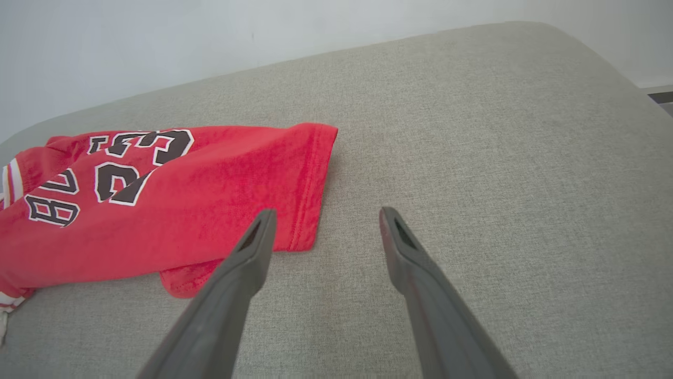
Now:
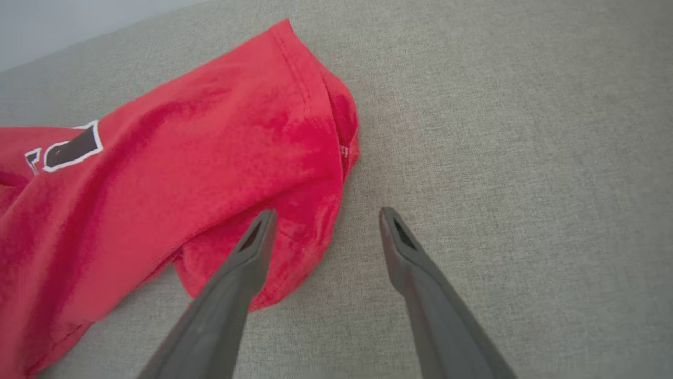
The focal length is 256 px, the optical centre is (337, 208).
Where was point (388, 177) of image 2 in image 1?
[393, 170]
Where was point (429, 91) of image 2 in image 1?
[423, 119]
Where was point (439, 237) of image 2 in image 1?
[430, 208]
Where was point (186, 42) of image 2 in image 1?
[248, 89]
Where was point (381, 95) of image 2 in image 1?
[388, 121]
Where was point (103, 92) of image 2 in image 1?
[182, 118]
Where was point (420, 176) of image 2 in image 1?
[416, 169]
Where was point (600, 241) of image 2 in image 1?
[552, 211]
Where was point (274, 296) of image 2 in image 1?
[306, 244]
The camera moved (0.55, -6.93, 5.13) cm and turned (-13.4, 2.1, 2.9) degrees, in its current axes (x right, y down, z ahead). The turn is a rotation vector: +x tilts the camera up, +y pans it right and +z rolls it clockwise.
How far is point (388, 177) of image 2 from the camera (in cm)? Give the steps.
Match in image 1: (393, 170)
Lens distortion: small
Without the rotation = (393, 170) rotated by (13.4, -2.1, -2.9) degrees = (383, 103)
Disparity in y = 103 - 177 = -74 px
Pixels from centre = 103 - 208 = -105 px
Depth = (focal length * move down - pixels from centre * move ahead) / disparity = (256 * (-6.93) - (-105) * 5.13) / (-74) = (-1774.08 - (-538.65)) / (-74) = -1235.43 / (-74) = 16.7 cm
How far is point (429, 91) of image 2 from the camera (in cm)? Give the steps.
Match in image 1: (423, 119)
Lens distortion: small
Without the rotation = (423, 119) rotated by (13.4, -2.1, -2.9) degrees = (416, 41)
Disparity in y = 41 - 91 = -50 px
Pixels from centre = 41 - 208 = -167 px
Depth = (focal length * move down - pixels from centre * move ahead) / disparity = (256 * (-6.93) - (-167) * 5.13) / (-50) = (-1774.08 - (-856.71)) / (-50) = -917.37 / (-50) = 18.3 cm
